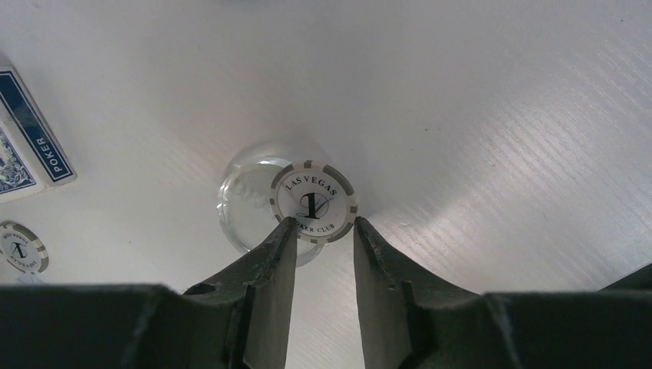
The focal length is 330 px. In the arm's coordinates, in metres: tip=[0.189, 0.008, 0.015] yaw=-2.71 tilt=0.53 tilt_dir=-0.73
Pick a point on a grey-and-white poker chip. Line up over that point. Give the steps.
Grey-and-white poker chip: pixel (313, 194)
Going straight down, the gripper lands at: (325, 222)
Error right in the picture ≈ -0.005 m
Error up in the picture ≈ 0.013 m
Picture right, in the arm's axes = (cos(yaw), sin(yaw)) = (cos(-2.71), sin(-2.71)) = (-0.908, -0.418)
Picture up, in the arm's axes = (-sin(yaw), cos(yaw)) = (0.418, -0.908)
Move = error right × picture right + error up × picture up = -0.005 × (-0.908, -0.418) + 0.013 × (0.418, -0.908) = (0.010, -0.010) m
Target = tip + move = (0.189, 0.008) + (0.010, -0.010) = (0.199, -0.002) m
Length of the move = √(0.010² + (-0.010)²) = 0.014 m
Lined up before moving (within 0.02 m)? 0.014 < 0.02, so yes
